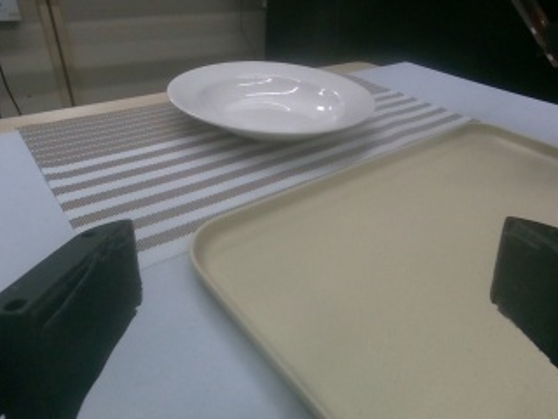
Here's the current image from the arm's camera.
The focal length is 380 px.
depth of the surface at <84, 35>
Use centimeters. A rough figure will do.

approximately 132cm

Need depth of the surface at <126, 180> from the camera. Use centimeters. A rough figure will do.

approximately 30cm

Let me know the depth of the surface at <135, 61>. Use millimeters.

approximately 1471mm

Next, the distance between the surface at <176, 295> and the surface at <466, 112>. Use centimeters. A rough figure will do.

approximately 44cm

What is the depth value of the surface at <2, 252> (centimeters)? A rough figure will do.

approximately 23cm

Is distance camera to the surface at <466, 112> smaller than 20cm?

no

